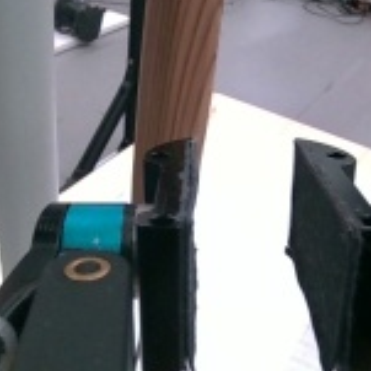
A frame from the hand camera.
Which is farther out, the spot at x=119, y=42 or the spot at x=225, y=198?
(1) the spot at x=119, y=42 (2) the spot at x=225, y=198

1

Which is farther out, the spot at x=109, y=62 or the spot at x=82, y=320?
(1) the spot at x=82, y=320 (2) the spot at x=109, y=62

2

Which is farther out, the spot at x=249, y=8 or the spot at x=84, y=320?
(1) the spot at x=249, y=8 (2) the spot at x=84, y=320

1

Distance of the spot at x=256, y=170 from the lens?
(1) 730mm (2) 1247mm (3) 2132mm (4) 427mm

1

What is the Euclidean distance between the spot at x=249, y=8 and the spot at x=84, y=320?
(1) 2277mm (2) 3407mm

2

